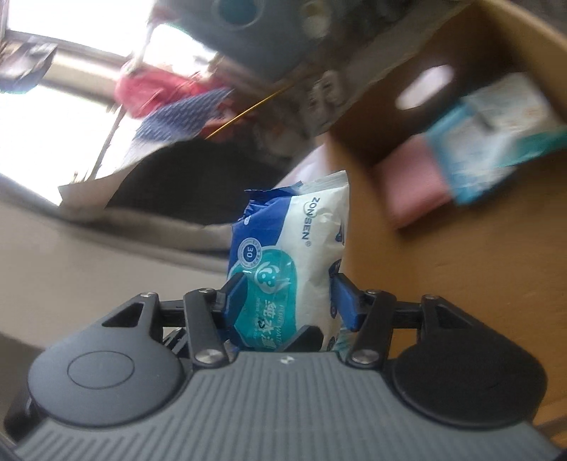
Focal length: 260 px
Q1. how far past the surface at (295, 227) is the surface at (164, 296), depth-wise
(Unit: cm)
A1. about 45.7 cm

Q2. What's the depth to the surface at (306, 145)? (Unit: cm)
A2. about 135.9 cm

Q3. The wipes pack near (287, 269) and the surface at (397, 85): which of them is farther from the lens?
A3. the surface at (397, 85)

